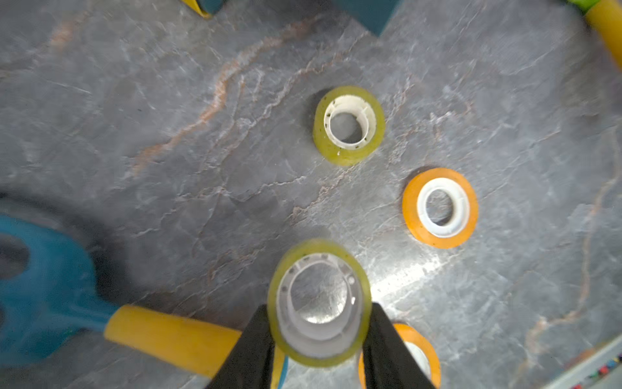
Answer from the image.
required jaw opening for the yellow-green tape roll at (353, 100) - 2 in
